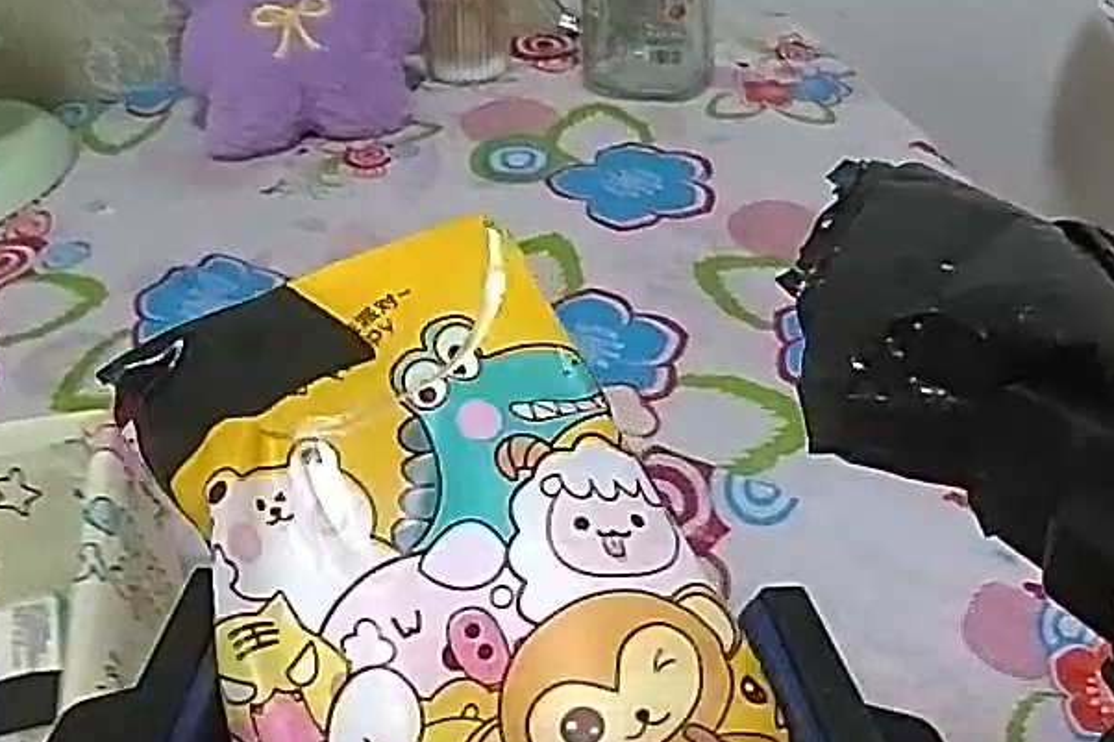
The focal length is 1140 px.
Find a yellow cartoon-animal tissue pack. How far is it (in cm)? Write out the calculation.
Location: (495, 698)
Edges: (218, 673), (677, 520)
Apparent size = sqrt((677 - 218)**2 + (673 - 520)**2) = 484 px
Actual size ~ 4.6 cm
Distance = focal length * actual size / apparent size = 1140 * 4.6 / 484 = 10.8 cm
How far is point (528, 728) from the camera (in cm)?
9.8
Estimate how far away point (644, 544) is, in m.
0.11
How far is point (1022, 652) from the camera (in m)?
0.31
